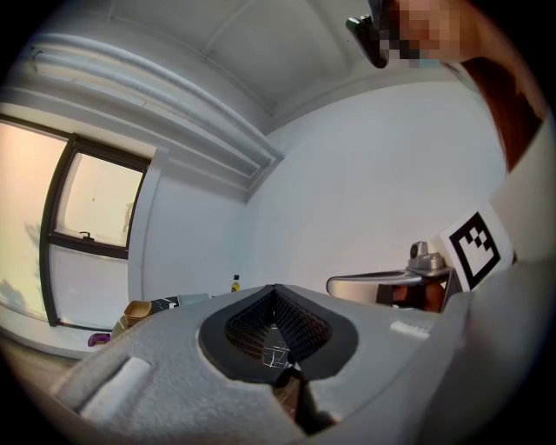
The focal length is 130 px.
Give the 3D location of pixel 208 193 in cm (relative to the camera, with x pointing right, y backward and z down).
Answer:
(-68.1, -120.8, -27.7)

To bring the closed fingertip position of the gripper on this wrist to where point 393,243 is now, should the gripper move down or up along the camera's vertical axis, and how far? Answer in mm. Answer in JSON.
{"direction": "down", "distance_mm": 75}

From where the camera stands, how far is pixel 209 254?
1.177 metres

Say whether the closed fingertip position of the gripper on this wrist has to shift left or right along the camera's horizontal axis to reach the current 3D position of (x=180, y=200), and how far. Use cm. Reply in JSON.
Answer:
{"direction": "left", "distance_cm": 86.2}

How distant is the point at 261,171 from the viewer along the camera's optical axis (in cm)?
150.4

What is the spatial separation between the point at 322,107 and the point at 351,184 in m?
1.008

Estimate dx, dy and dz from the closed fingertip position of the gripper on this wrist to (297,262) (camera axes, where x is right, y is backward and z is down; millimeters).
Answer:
(146, -856, 266)

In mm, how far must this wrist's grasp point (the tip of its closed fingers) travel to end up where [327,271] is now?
823

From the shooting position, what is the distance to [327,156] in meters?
0.977

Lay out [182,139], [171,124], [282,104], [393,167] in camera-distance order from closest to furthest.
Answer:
[393,167], [171,124], [182,139], [282,104]

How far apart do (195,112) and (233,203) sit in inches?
37.30

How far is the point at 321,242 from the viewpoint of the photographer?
88.1cm

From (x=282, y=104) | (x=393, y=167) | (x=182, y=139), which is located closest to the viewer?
(x=393, y=167)

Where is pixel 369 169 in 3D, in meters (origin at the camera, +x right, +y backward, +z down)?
(0.624, -0.749, -0.347)

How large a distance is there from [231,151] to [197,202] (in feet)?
2.072

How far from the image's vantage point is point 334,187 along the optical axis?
2.938 ft

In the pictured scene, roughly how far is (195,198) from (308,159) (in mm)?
1098

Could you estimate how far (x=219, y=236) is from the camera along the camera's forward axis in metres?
1.271

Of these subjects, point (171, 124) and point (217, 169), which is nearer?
point (171, 124)

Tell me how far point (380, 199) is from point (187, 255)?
153.6 cm

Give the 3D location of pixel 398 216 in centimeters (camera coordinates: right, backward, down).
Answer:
(69.6, -59.8, -2.5)

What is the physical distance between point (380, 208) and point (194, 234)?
1.456 meters

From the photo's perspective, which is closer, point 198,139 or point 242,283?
point 198,139

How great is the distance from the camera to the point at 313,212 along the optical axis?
97.0 centimetres

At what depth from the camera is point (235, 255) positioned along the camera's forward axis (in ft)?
4.600

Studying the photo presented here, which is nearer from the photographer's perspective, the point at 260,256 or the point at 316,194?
the point at 316,194

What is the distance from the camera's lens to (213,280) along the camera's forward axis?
1172 mm
